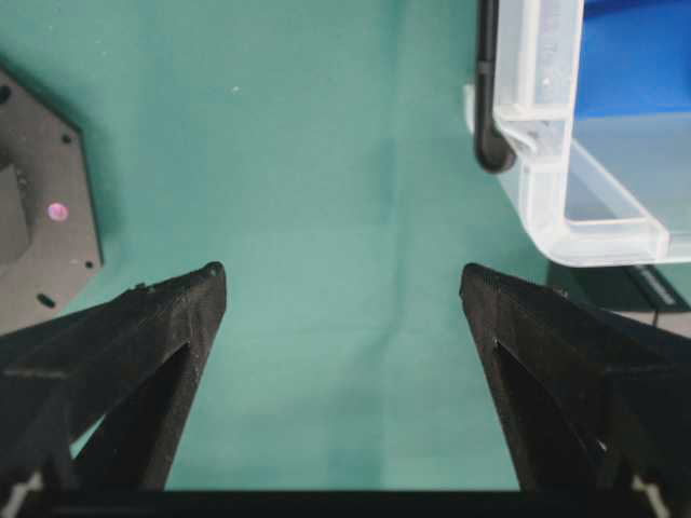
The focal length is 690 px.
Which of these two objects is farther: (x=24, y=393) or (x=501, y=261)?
(x=501, y=261)

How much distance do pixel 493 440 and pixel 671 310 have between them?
7.34 inches

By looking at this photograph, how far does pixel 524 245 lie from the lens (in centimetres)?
43.3

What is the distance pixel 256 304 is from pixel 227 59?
158 millimetres

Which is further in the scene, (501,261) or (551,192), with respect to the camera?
(501,261)

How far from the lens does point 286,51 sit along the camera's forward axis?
38.0 cm

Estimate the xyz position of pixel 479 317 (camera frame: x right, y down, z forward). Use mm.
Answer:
(32, 14, 150)

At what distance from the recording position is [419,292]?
0.449m

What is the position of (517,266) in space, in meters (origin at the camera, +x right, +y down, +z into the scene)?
(0.118, 0.008, 0.440)

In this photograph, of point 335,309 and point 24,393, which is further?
point 335,309

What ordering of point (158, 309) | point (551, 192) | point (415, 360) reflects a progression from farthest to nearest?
point (415, 360), point (551, 192), point (158, 309)

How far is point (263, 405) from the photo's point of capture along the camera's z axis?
19.18 inches

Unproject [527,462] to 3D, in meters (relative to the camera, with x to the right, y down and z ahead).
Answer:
(0.035, 0.038, 0.124)

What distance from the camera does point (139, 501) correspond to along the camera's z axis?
0.082 m

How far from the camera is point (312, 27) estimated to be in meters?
0.375

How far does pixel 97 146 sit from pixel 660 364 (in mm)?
368

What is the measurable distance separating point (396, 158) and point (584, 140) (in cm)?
10.7

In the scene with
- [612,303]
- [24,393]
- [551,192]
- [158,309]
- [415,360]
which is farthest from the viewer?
[415,360]

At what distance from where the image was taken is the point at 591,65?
1.227 ft

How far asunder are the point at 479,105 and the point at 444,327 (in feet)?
0.664

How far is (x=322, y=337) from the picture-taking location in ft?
1.518

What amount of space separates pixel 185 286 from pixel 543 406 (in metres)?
0.075

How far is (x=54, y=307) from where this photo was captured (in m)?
0.439
